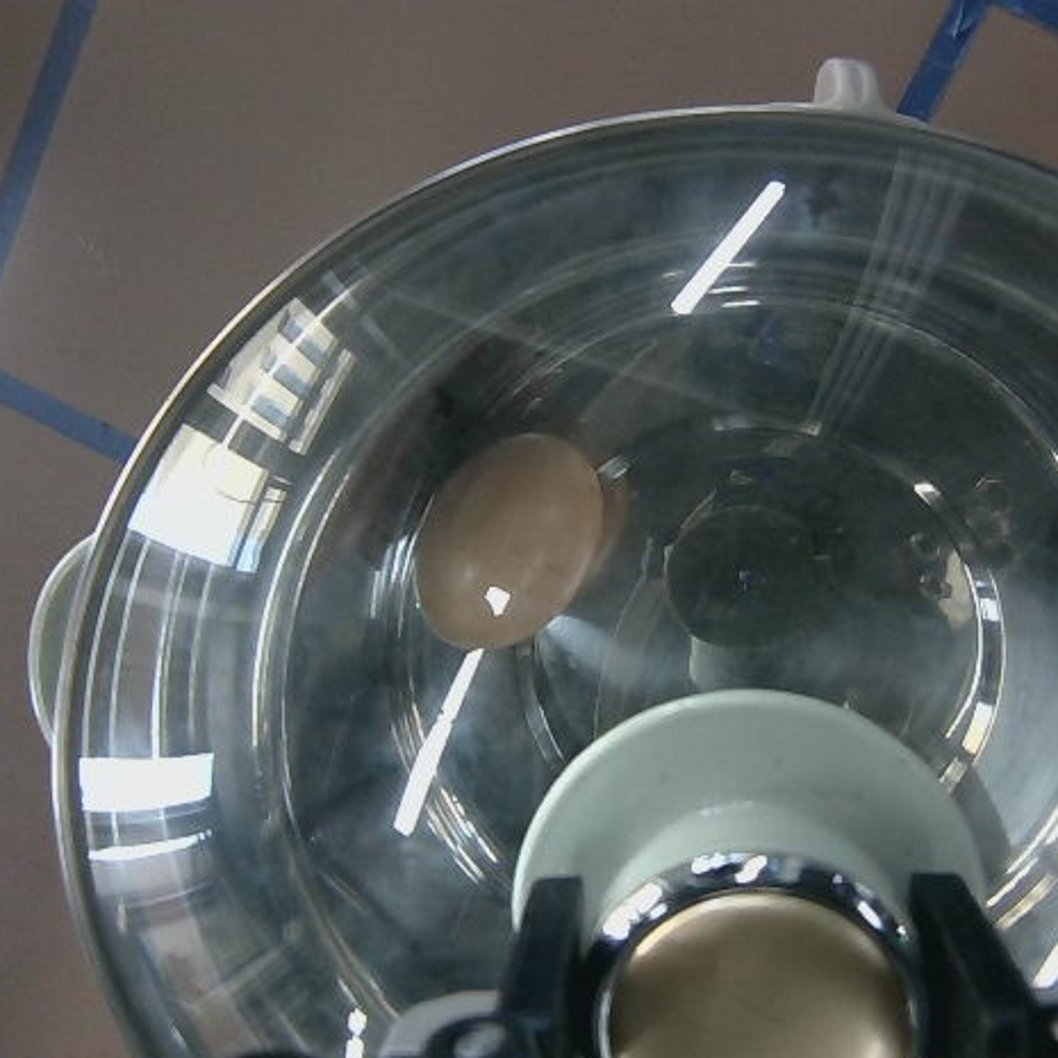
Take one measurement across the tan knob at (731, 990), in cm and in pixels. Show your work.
Physical size ≈ 3.7 cm
Opposite edges: (610, 990), (908, 990)
Size in the image = 908 - 610 = 298 px
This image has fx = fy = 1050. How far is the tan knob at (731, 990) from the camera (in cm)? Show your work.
Distance from the camera = focal length * physical size / size in the image = 1050 * 3.7 / 298 = 13.0 cm
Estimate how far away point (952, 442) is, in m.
0.247
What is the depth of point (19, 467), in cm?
33.9
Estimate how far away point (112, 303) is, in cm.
32.8
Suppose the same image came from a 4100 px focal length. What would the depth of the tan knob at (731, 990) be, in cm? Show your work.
Distance from the camera = focal length * physical size / size in the image = 4100 * 3.7 / 298 = 50.9 cm
